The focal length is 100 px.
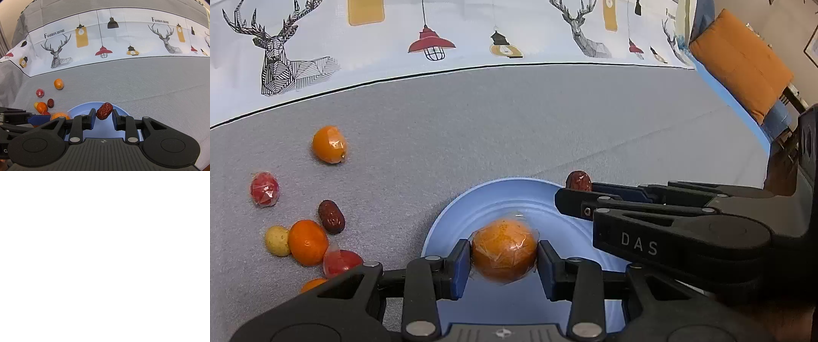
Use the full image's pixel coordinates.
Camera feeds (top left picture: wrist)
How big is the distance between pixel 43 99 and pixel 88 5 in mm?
496

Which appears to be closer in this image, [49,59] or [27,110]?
[27,110]

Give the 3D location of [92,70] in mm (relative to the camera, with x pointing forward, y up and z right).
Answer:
(378, 70, -47)

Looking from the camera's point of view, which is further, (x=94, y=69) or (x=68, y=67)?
(x=68, y=67)

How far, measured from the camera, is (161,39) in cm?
43.3

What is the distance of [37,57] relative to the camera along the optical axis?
47.4 cm

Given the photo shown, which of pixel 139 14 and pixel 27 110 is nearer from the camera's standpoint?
pixel 27 110

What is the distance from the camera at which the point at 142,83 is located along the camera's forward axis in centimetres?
30.0

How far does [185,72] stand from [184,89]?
113mm

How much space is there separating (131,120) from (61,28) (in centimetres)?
55.0

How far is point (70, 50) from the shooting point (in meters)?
0.456

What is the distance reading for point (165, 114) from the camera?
0.214 m

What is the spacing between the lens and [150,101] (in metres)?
0.250

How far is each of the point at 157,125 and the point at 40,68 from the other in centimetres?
55.8

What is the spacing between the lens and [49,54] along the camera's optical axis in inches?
18.38

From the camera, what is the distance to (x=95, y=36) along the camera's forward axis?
1.453ft

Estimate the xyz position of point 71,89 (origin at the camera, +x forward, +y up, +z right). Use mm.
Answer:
(321, -6, -112)
